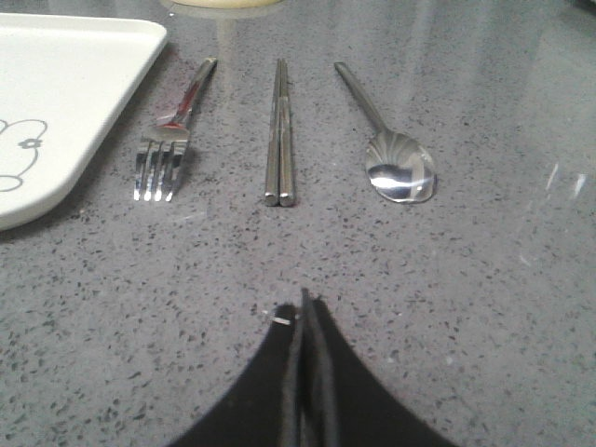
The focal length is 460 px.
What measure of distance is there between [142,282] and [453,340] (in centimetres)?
11.5

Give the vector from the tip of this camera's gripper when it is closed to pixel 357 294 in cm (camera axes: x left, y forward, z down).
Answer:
(-2.1, 5.8, -0.1)

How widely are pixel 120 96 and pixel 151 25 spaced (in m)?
0.14

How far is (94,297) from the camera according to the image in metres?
0.17

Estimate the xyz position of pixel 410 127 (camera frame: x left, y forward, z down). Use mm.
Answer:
(-71, 286, -53)

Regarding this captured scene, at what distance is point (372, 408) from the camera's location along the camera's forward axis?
0.07 meters

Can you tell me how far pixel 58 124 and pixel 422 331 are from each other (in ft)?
0.74

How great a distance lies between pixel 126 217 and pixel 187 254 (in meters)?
0.04

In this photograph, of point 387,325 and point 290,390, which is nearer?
point 290,390

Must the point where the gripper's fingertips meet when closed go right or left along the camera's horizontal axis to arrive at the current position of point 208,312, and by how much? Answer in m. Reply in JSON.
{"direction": "left", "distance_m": 0.034}

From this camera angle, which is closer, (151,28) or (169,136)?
(169,136)

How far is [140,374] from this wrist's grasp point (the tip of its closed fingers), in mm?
61

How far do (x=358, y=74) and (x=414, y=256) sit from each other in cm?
20.0

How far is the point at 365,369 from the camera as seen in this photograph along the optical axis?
0.08m

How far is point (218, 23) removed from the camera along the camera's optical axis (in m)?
0.43

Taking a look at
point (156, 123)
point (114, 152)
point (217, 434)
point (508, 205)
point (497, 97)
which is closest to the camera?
point (217, 434)

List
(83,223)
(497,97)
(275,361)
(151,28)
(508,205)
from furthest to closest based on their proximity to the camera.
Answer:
(151,28) → (497,97) → (508,205) → (83,223) → (275,361)

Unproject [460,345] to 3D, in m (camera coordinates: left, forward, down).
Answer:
(-0.057, 0.159, 0.045)

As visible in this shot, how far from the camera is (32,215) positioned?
0.624 feet

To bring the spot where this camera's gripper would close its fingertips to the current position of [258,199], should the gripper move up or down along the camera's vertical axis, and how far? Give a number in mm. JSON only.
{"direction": "up", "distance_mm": 38}

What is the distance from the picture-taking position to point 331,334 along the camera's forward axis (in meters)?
0.09

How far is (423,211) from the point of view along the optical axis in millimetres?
218

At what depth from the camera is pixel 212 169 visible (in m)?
0.24

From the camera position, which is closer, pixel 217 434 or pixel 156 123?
pixel 217 434

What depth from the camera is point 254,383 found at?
0.08 m

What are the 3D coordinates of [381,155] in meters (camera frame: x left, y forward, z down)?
(-0.046, 0.246, -0.031)

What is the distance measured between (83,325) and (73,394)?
26mm
